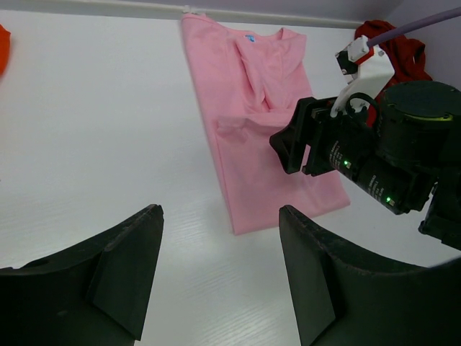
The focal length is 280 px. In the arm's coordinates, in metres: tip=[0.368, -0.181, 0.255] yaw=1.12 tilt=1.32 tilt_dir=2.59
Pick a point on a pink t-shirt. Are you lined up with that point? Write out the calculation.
Pink t-shirt: at (248, 75)
Where the gripper would land if lowered vertically: (158, 261)
Gap right in the image ≈ 0.121 m
Gap up in the image ≈ 0.315 m
Image right, in the arm's axes = (cos(yaw), sin(yaw)) = (cos(1.12), sin(1.12)) = (0.436, 0.900)
Image up, in the arm's axes = (-sin(yaw), cos(yaw)) = (-0.900, 0.436)
Move = gap right × image right + gap up × image up = 0.121 × (0.436, 0.900) + 0.315 × (-0.900, 0.436) = (-0.231, 0.246) m
Goal = tip + move = (0.368, -0.181) + (-0.231, 0.246) = (0.137, 0.065) m
Distance to move = √((-0.231)² + 0.246²) = 0.337 m
Lined up (within 0.02 m)? 0.337 ≥ 0.02, so no
